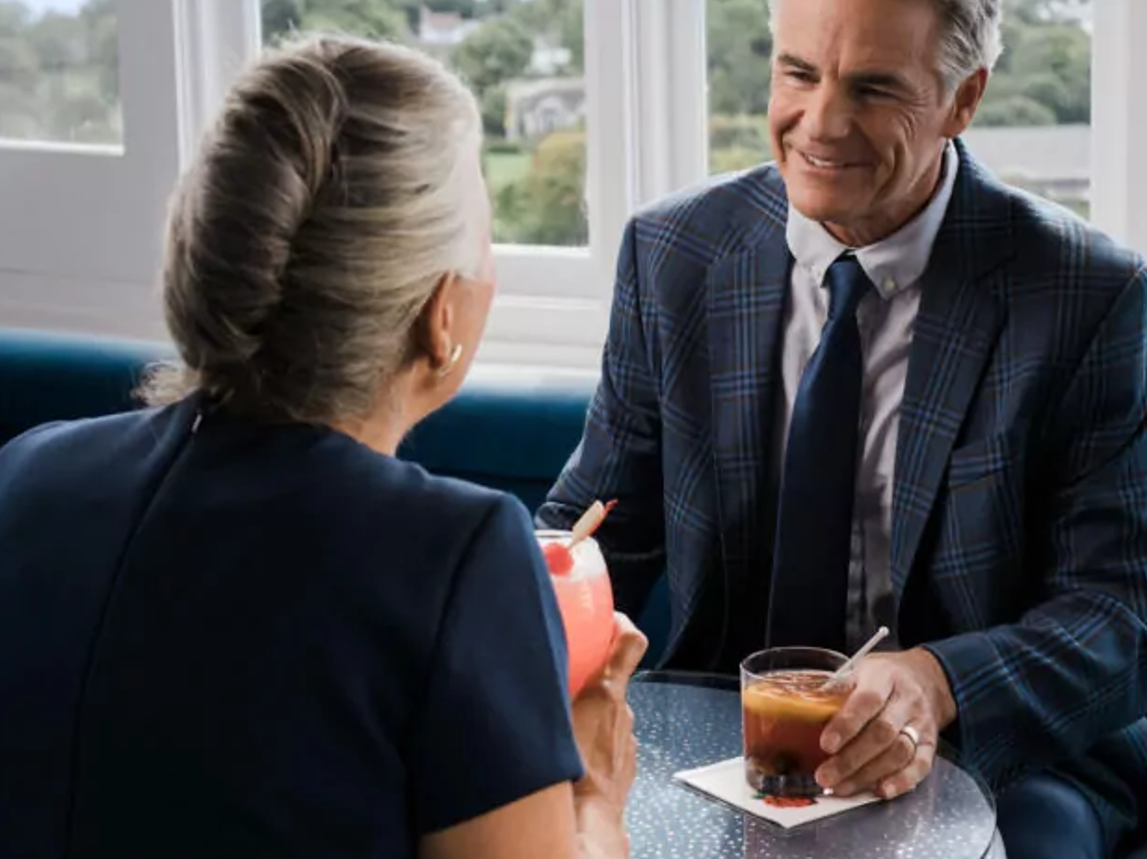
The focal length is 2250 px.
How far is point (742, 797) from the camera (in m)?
1.774
